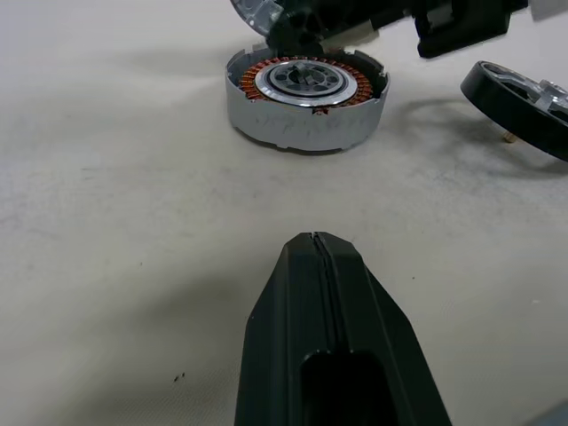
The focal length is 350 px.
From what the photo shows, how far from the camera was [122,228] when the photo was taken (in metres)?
0.15

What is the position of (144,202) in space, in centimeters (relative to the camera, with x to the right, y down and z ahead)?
(-6.3, -0.5, 15.9)

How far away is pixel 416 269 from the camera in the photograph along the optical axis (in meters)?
0.14

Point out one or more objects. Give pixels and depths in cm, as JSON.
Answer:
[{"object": "motor housing", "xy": [306, 94], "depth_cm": 18.8}, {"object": "spoked rotor", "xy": [523, 101], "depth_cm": 17.0}]

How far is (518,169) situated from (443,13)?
10.3 cm

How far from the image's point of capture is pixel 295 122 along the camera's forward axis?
17.6 centimetres

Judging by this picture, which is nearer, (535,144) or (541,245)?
(541,245)

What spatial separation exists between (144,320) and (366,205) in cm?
10.6

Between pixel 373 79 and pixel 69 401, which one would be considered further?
pixel 373 79

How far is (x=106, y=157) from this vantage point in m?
0.18

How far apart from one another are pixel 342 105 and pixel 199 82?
4.41 inches

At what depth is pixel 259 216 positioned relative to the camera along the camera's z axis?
15.6 centimetres

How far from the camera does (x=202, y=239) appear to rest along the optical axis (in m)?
0.14

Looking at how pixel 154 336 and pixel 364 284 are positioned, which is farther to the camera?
pixel 154 336

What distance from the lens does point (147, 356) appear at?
0.11m

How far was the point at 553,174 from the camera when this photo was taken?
18.6cm

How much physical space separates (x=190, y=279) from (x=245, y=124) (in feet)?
0.31

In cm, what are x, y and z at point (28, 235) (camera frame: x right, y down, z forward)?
(-10.4, 0.9, 14.3)
